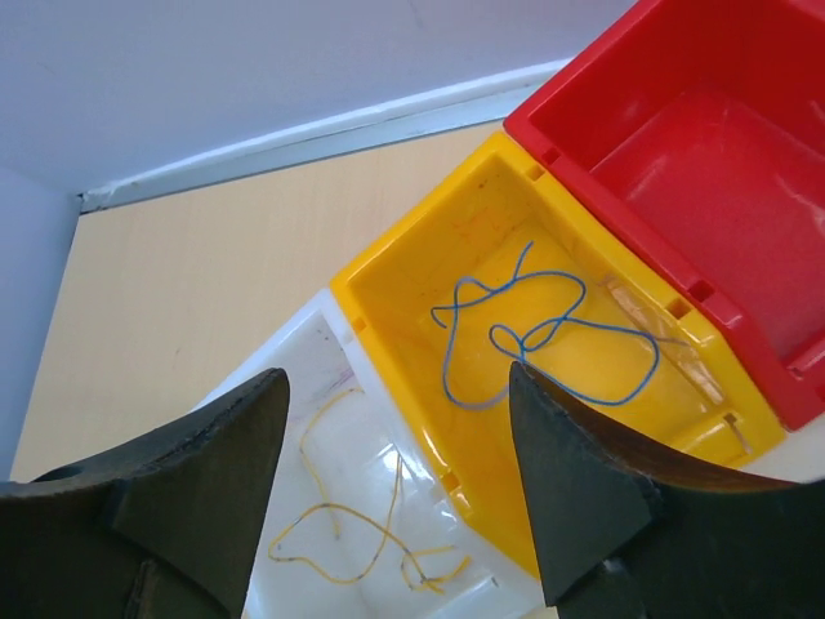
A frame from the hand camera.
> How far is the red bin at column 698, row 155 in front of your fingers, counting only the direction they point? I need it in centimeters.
15.9cm
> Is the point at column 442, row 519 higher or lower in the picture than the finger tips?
lower
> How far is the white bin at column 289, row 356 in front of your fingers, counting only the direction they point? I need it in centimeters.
8.6cm
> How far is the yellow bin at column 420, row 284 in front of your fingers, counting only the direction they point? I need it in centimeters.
12.3cm
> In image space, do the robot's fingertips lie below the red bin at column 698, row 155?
yes
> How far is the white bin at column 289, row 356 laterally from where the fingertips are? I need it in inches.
2.6in left
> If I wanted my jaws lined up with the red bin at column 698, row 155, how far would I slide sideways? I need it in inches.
6.3in right
